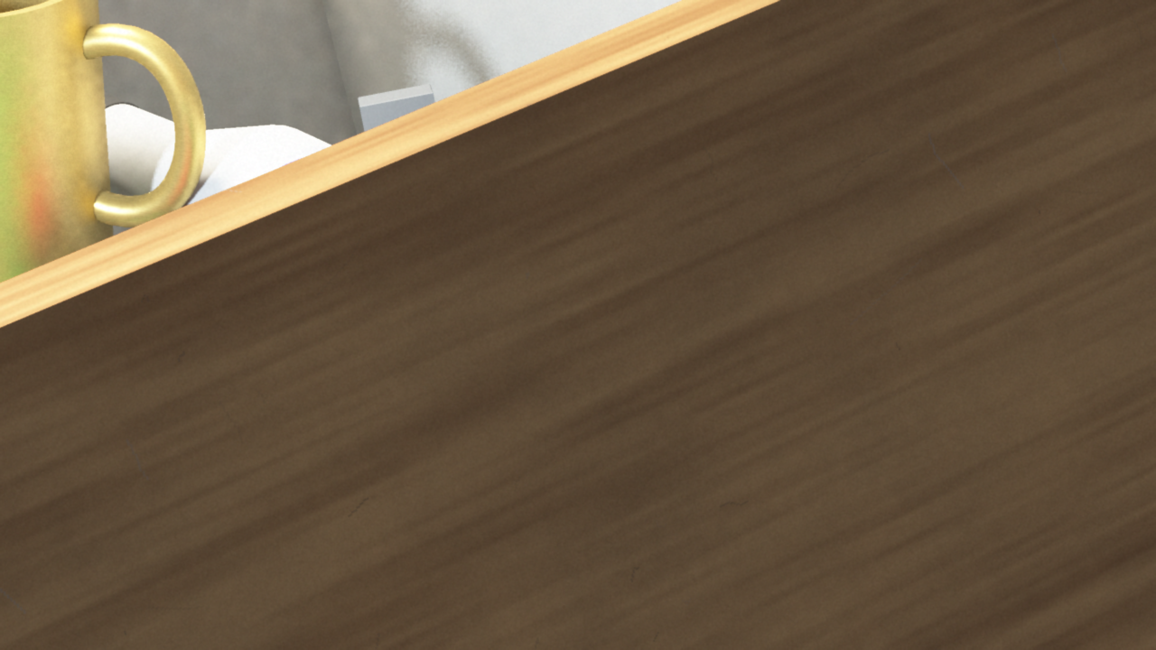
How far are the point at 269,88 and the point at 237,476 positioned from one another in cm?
67.2

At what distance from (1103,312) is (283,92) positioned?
61.3 cm

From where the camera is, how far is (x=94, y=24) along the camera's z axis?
1.222 metres

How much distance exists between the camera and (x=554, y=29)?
1.325m

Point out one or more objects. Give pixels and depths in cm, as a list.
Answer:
- mug (71,131): 121.9 cm

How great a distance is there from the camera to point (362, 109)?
4.090ft

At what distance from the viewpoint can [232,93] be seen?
139.4 centimetres

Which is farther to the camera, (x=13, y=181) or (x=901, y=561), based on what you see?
(x=13, y=181)

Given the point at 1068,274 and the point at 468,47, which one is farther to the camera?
the point at 468,47

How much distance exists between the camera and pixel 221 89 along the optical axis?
4.562 ft

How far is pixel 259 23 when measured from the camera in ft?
4.584

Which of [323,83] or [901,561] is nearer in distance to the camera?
[901,561]

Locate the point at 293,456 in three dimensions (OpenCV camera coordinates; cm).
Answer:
(-5.4, 2.5, 74.9)

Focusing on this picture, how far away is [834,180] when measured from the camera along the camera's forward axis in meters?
0.797

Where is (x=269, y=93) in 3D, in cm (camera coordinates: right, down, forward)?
(-11.0, -8.2, 140.5)

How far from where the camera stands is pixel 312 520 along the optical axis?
2.477 feet

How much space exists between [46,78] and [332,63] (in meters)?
0.231

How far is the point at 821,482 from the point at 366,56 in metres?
0.622
